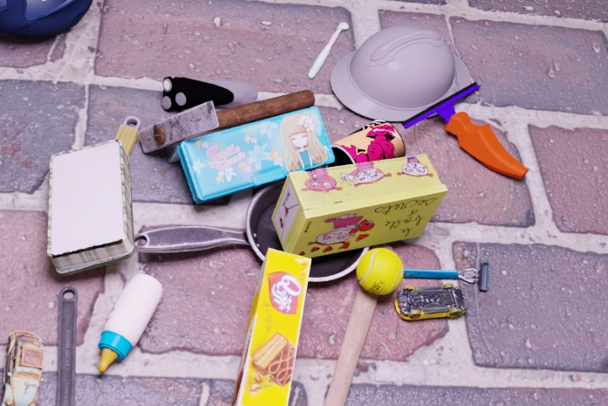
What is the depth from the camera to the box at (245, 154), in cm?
123.5
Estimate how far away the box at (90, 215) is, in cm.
113.4
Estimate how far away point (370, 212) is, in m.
1.090
